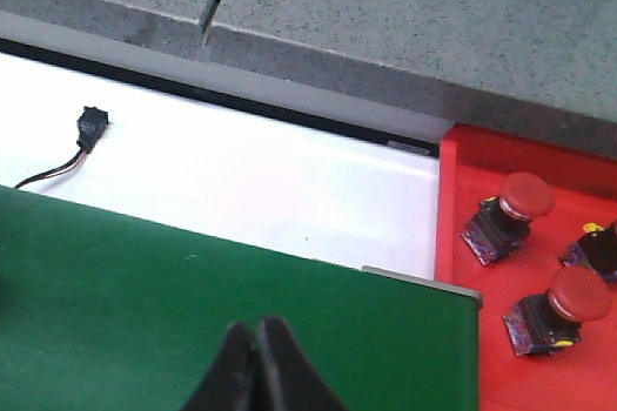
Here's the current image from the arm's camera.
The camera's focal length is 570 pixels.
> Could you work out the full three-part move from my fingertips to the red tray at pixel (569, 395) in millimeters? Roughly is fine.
right 220 mm, down 193 mm, forward 233 mm
